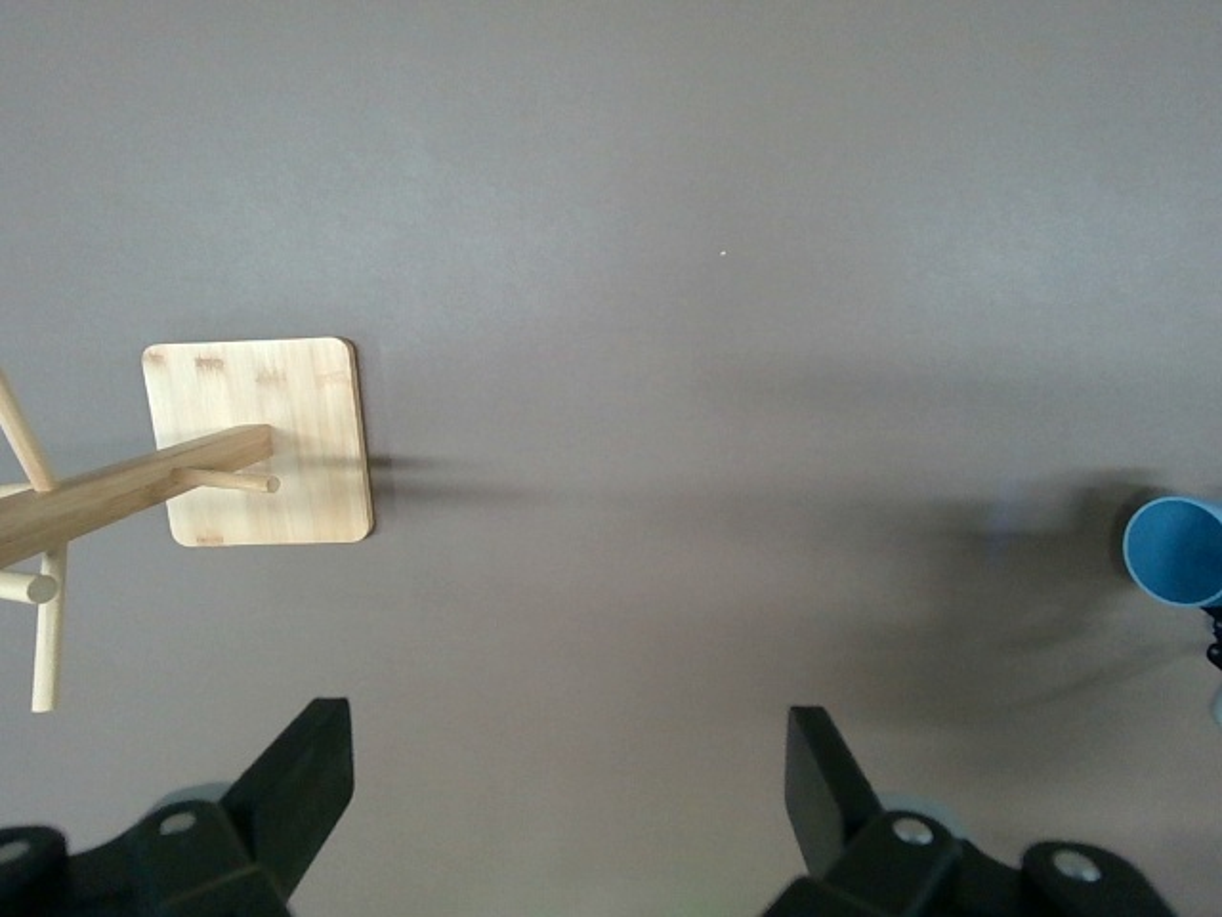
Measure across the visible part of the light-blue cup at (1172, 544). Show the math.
True span ≈ 7.9 cm
Endpoints: (1172, 497), (1172, 604)
Span in the image = 604 - 497 = 107 px
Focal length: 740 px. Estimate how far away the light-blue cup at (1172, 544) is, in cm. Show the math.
Depth = focal length × true span / span in the image = 740 × 7.9 / 107 = 54.6 cm
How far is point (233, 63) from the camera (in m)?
0.525
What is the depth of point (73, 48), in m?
0.525
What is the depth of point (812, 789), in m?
0.130
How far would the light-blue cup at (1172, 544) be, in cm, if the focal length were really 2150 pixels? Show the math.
Depth = focal length × true span / span in the image = 2150 × 7.9 / 107 = 158.7 cm
